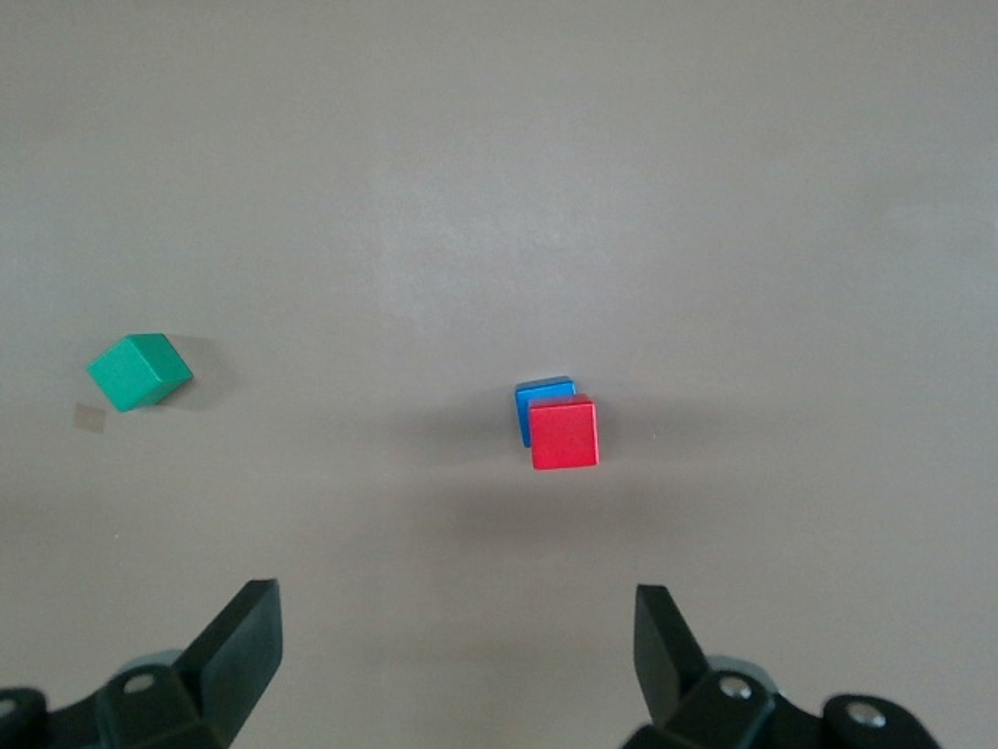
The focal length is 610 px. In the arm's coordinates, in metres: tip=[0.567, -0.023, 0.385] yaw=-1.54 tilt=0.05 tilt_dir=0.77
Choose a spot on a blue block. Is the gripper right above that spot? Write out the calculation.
Blue block: pixel (555, 386)
Going straight down, the gripper lands at: (503, 410)
Offset right in the picture ≈ 0.046 m
Offset up in the picture ≈ 0.025 m
Picture right, in the arm's axes = (cos(yaw), sin(yaw)) = (cos(-1.54), sin(-1.54)) = (0.031, -1.000)
Picture up, in the arm's axes = (-sin(yaw), cos(yaw)) = (1.000, 0.031)
Move = offset right · picture right + offset up · picture up = 0.046 · (0.031, -1.000) + 0.025 · (1.000, 0.031) = (0.026, -0.045) m
Target = tip + move = (0.567, -0.023) + (0.026, -0.045) = (0.593, -0.068) m
Distance to move = √(0.026² + (-0.045)²) = 0.052 m
Lined up (within 0.02 m)? 0.052 ≥ 0.02, so no
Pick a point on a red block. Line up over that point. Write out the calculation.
Red block: pixel (563, 422)
Going straight down, the gripper lands at: (503, 410)
Offset right in the picture ≈ 0.047 m
Offset up in the picture ≈ 0.004 m
Picture right, in the arm's axes = (cos(yaw), sin(yaw)) = (cos(-1.54), sin(-1.54)) = (0.031, -1.000)
Picture up, in the arm's axes = (-sin(yaw), cos(yaw)) = (1.000, 0.031)
Move = offset right · picture right + offset up · picture up = 0.047 · (0.031, -1.000) + 0.004 · (1.000, 0.031) = (0.005, -0.047) m
Target = tip + move = (0.567, -0.023) + (0.005, -0.047) = (0.572, -0.070) m
Distance to move = √(0.005² + (-0.047)²) = 0.047 m
Lined up already (within 0.02 m)? 0.047 ≥ 0.02, so no
